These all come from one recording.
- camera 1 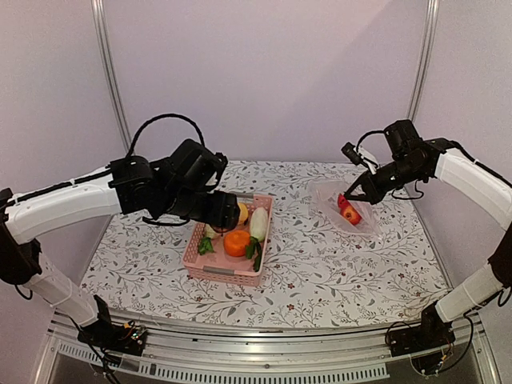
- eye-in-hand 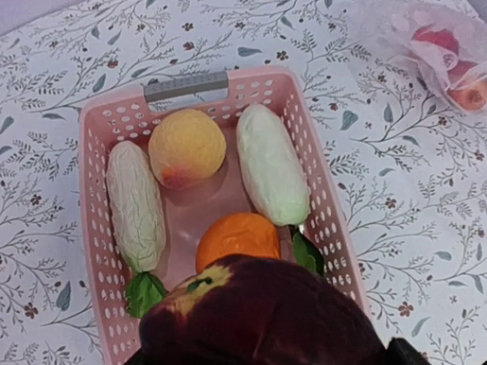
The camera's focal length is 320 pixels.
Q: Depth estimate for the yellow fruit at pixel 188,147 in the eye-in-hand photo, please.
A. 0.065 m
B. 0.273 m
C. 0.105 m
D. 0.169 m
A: B.
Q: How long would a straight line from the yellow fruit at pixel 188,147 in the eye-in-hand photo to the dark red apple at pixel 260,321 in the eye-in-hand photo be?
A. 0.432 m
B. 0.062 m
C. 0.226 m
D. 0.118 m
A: C.
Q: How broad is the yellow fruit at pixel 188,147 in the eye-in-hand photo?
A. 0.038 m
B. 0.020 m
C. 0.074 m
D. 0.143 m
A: C.
